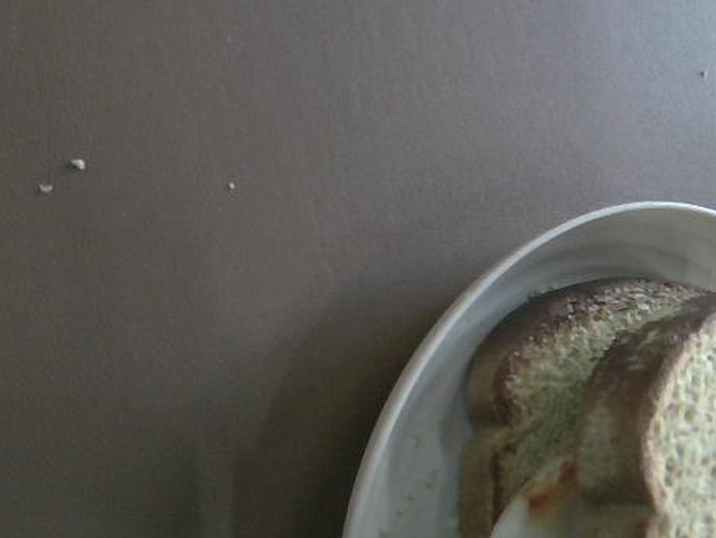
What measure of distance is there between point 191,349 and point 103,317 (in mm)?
22

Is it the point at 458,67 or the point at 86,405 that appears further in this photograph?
the point at 458,67

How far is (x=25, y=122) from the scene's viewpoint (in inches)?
6.25

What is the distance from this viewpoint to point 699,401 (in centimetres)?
16.3

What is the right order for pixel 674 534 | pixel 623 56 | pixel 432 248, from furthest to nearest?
pixel 623 56 → pixel 432 248 → pixel 674 534

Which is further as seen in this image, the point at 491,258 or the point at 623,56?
the point at 623,56

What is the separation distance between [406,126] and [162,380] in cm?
9.2

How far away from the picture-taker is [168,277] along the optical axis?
0.565 feet

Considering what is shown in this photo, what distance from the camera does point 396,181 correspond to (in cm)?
19.7

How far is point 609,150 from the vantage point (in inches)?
9.01

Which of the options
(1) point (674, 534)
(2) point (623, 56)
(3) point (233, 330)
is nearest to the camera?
(1) point (674, 534)

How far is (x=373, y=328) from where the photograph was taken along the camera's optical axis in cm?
19.4

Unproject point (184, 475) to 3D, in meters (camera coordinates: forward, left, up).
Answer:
(0.175, 0.041, -0.049)

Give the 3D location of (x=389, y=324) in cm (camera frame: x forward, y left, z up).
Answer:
(19.6, -0.8, -1.5)

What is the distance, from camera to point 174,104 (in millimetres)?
172

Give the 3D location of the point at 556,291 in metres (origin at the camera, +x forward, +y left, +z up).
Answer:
(0.205, -0.056, -0.006)

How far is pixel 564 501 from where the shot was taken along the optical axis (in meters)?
0.177

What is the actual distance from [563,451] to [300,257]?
0.282ft

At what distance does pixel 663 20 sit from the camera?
0.781 feet

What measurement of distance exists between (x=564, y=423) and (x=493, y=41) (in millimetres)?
110

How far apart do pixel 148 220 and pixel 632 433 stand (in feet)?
0.388

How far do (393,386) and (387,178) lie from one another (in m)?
0.057

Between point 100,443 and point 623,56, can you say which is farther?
point 623,56
